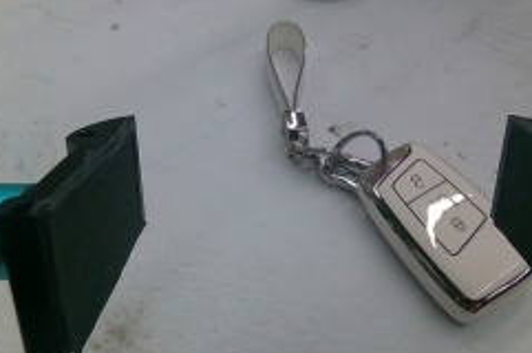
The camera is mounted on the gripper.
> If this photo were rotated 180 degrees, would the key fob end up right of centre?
no
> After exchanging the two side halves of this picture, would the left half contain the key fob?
yes
